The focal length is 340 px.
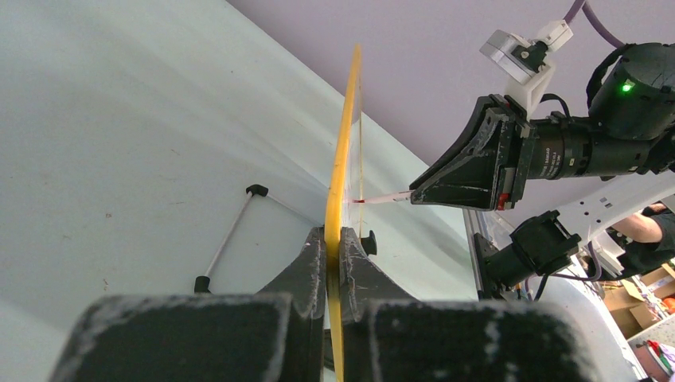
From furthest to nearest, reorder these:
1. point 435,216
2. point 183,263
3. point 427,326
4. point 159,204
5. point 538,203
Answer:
point 538,203 > point 435,216 > point 159,204 > point 183,263 > point 427,326

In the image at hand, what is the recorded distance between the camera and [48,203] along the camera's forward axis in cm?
24.2

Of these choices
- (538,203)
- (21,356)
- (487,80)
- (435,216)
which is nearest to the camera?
(21,356)

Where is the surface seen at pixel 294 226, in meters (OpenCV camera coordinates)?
(-0.051, 0.039, 0.386)

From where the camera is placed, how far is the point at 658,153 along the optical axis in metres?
0.31

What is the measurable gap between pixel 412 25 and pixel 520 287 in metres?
0.54

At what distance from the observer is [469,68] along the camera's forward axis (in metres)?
0.72

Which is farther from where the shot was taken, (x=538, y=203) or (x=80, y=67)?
(x=538, y=203)

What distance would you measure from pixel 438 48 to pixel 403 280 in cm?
50.3

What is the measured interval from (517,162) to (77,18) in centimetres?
49.7

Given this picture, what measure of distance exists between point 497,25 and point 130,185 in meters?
0.69

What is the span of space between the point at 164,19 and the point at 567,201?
3.022 ft

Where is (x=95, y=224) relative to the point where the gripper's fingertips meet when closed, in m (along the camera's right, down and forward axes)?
(-0.181, 0.005, 0.104)

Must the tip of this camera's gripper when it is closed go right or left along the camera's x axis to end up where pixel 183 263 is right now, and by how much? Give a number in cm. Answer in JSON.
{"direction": "left", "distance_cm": 12.5}

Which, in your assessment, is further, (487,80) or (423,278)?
(487,80)

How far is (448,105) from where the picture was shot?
76.6 centimetres

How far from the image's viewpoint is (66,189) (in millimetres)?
256

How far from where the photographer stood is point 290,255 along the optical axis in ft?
1.16

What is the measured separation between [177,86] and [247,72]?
0.519ft

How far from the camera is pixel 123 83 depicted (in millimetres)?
366

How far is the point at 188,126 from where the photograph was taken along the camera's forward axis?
0.38 meters

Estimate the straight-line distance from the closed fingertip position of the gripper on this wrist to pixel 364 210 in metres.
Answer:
0.36

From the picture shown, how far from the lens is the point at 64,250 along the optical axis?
0.752 feet

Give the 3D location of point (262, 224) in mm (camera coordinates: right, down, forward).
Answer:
(-81, 34, 358)

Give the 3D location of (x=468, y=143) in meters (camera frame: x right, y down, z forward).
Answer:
(0.127, -0.047, 0.338)

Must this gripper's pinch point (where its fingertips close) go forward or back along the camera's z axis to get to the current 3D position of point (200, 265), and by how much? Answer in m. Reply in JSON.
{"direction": "forward", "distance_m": 0.135}

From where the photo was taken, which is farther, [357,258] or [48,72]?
[48,72]
